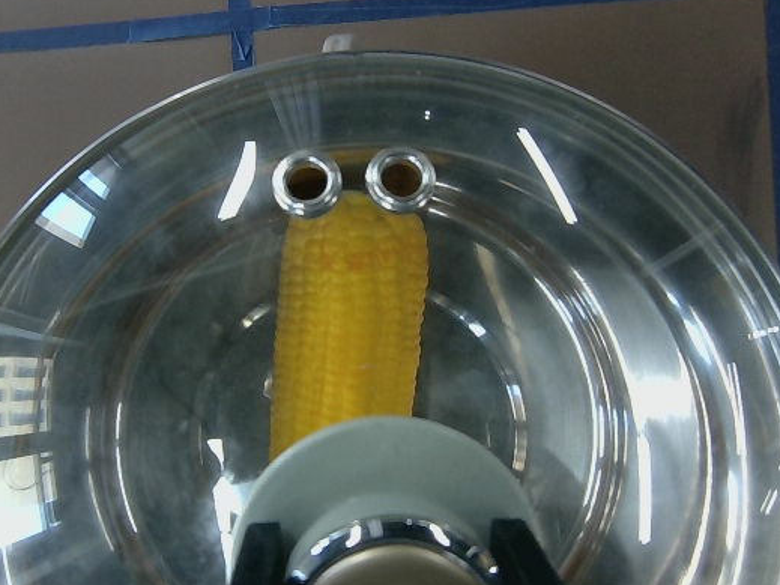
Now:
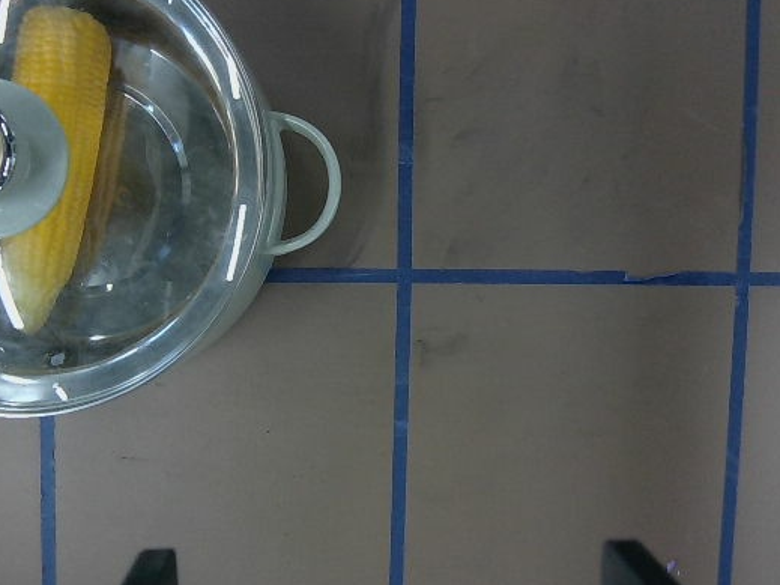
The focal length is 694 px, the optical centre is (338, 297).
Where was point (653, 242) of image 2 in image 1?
out of view
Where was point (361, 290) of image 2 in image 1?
hidden
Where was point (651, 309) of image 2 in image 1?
out of view
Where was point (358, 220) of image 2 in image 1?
hidden
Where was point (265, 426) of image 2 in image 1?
out of view
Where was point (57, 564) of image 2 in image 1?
out of view
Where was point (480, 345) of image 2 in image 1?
out of view
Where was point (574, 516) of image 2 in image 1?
out of view
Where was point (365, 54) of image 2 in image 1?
[725, 181]
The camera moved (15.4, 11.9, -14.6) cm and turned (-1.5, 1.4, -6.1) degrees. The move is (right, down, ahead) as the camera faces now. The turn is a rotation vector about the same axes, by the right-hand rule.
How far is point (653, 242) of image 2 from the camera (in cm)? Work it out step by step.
Match in image 1: out of view, so can't triangulate
Depth: about 47.7 cm
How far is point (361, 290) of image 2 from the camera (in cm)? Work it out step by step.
Match in image 1: hidden, so can't triangulate
Depth: about 47.5 cm
